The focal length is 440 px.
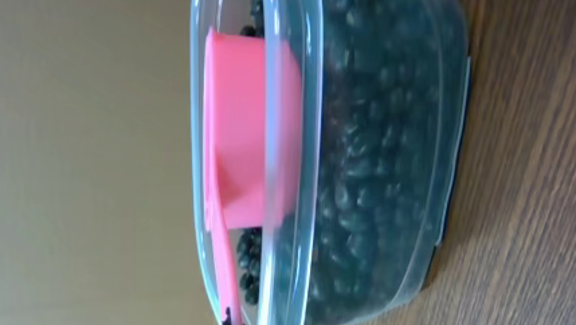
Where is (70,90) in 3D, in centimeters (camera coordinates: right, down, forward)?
(-23.7, -7.8, 45.6)

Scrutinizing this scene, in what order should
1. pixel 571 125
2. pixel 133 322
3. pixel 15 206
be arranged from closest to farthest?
1. pixel 571 125
2. pixel 15 206
3. pixel 133 322

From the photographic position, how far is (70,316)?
0.518 m

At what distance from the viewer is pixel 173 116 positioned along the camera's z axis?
50.7 centimetres

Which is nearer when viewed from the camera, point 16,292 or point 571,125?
point 571,125

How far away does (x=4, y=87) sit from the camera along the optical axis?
43.0 centimetres

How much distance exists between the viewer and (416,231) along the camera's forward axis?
155 millimetres

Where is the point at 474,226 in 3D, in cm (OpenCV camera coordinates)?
(6.3, 2.2, 15.5)

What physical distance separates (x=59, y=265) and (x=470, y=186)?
49.6cm

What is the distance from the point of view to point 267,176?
11.5cm

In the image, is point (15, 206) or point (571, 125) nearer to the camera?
point (571, 125)

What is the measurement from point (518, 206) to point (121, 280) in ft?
1.656

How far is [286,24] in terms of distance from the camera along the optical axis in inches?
4.26

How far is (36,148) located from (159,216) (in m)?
0.161

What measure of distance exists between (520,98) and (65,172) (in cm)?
46.8

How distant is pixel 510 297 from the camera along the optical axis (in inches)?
5.57

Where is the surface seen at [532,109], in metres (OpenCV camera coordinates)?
(0.070, -0.015, 0.133)

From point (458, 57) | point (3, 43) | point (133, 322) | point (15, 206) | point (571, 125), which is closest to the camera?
point (571, 125)

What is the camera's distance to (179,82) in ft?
1.640

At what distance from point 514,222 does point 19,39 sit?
470 millimetres

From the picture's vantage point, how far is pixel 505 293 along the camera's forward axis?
14.3cm

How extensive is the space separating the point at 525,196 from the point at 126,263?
495 millimetres

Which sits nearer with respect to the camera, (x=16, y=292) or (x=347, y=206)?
(x=347, y=206)
